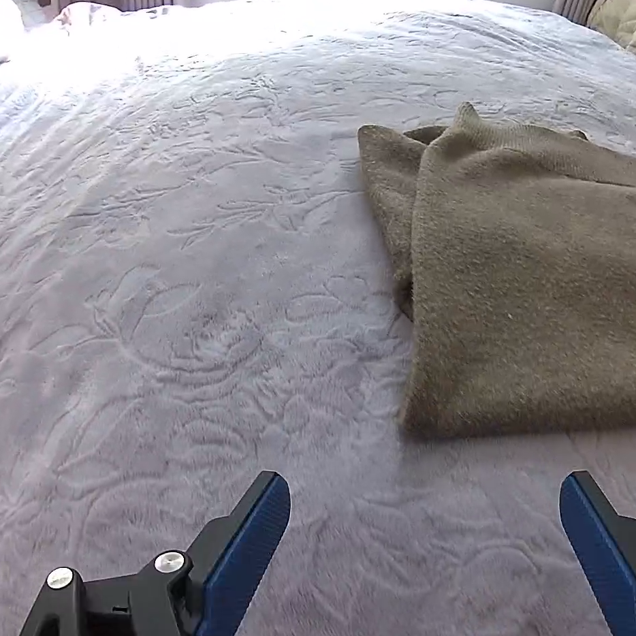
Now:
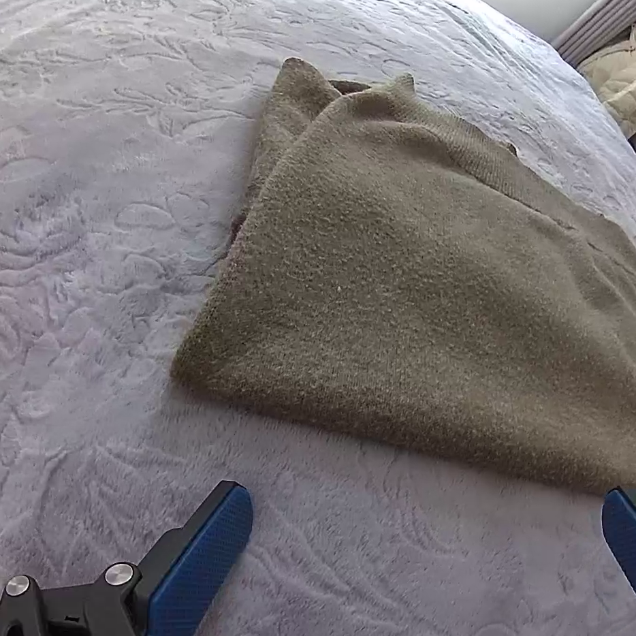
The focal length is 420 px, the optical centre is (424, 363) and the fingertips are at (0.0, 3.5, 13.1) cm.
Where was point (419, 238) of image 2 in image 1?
[552, 251]
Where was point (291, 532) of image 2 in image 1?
[540, 520]
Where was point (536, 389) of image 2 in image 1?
out of view
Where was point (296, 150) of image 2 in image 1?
[422, 210]
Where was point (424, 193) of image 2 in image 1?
[536, 208]
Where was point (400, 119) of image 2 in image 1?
[483, 147]
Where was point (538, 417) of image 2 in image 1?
out of view
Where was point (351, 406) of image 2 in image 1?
[556, 407]
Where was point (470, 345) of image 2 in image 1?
[626, 327]
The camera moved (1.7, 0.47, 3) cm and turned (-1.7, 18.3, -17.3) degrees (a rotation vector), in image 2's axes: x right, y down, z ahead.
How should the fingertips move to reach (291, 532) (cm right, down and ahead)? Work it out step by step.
In image 1: (540, 520)
Lens distortion: too large to triangulate
Depth by eye ≈ 11.3 cm
Right of the camera ≈ -3.9 cm
Down from the camera ≈ 5.0 cm
From the fingertips = (right, down, depth) − fingertips = (-3.9, 5.0, 11.3) − (0.0, 3.5, 13.1) = (-3.9, 1.5, -1.8) cm
Is that point where the fingertips would close? maybe
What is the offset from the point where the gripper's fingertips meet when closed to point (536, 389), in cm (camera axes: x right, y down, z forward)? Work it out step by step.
In image 1: out of view, so can't triangulate
Depth by eye ≈ 18.9 cm
Right of the camera ≈ 5.2 cm
Down from the camera ≈ 1.2 cm
From the fingertips = (right, down, depth) − fingertips = (5.2, 1.2, 18.9) − (0.0, 3.5, 13.1) = (5.2, -2.3, 5.8) cm
Is that point where the fingertips would close? no
